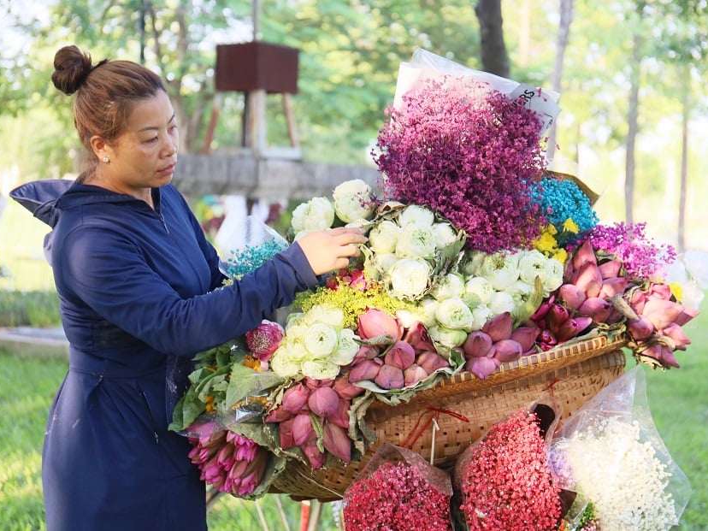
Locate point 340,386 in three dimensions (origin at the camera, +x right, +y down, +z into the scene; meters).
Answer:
(-0.02, 0.23, 1.61)

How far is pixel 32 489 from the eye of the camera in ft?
12.7

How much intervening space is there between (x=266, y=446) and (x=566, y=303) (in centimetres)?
68

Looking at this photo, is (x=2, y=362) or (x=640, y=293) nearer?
(x=640, y=293)

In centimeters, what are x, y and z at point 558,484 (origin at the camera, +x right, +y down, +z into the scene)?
(42, 44, 174)

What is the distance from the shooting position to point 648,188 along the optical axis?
42.2 meters

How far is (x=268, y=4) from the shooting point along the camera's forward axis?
654 inches

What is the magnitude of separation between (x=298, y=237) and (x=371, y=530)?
61 cm

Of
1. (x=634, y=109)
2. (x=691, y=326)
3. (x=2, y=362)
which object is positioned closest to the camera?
(x=691, y=326)

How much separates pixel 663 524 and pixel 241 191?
31.6 feet

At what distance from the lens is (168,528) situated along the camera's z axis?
1839mm

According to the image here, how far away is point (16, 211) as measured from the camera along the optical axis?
1603 centimetres

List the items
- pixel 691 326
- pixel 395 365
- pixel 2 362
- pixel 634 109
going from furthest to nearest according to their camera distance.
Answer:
pixel 634 109 > pixel 2 362 > pixel 691 326 > pixel 395 365

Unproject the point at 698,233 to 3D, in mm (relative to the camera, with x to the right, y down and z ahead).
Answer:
(15425, -1418, 38422)

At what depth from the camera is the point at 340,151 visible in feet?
81.9

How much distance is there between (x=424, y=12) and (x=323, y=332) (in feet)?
53.2

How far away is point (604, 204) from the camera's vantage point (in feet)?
7.01

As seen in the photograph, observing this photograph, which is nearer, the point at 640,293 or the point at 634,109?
the point at 640,293

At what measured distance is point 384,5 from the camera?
16.8 m

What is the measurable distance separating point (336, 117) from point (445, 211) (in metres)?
15.9

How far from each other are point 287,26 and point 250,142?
681 centimetres

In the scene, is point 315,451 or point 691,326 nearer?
point 315,451

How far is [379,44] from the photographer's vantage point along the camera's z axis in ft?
56.3
